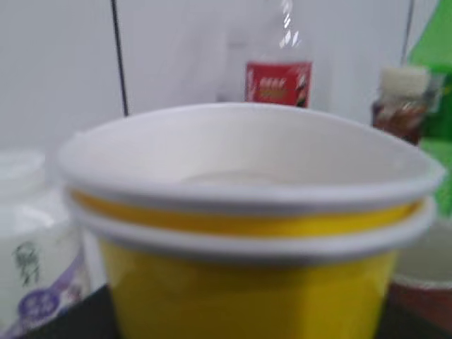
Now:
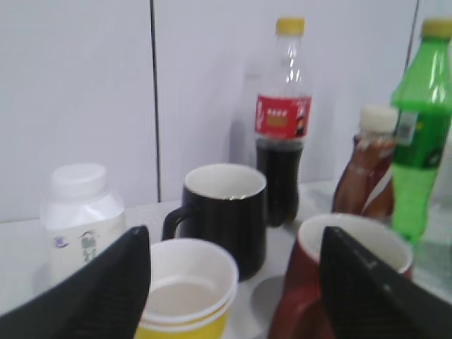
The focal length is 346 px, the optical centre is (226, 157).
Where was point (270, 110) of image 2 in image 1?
[264, 79]
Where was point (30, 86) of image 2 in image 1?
out of view
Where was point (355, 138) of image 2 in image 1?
[375, 105]
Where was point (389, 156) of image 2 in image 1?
[419, 125]
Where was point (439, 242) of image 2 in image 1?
out of view
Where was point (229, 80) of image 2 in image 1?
[211, 50]
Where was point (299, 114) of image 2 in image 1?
[299, 83]
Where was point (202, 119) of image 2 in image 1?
[181, 97]
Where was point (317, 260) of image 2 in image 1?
hidden
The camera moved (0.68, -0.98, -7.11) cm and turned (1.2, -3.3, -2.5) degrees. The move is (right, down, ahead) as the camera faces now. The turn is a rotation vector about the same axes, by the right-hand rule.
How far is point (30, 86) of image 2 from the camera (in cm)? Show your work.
Same point in image 1: out of view, so can't triangulate
Depth ~ 38.8 cm
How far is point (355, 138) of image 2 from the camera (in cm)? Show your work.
Same point in image 1: (375, 105)
Lens distortion: small
Corrected for the turn = (375, 105) rotated by (-1.2, 3.3, 2.5) degrees = (401, 118)
Shift in x = 401 - 355 = 46 px
Pixels from centre = 401 - 226 = 175 px
Depth = (focal length * move right - pixels from centre * move ahead) / shift = (346 * 0.68 - 175 * (-7.11)) / 46 = (235.28 - (-1244.25)) / 46 = 1479.53 / 46 = 32.2 cm
